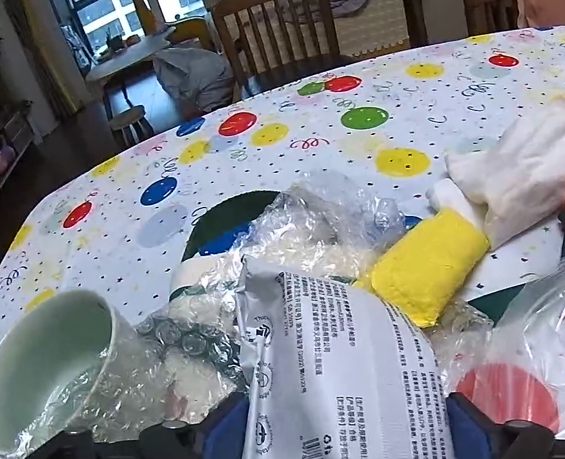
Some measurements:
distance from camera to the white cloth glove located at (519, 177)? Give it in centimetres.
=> Around 22.5 cm
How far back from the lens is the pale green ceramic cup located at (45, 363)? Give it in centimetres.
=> Around 19.4 cm
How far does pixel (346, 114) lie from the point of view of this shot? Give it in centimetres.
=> Around 41.0 cm
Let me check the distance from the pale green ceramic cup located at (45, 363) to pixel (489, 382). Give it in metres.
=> Around 0.208 m
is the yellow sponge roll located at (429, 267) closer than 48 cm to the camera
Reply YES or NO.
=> YES
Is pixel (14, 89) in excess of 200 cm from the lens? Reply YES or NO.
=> YES
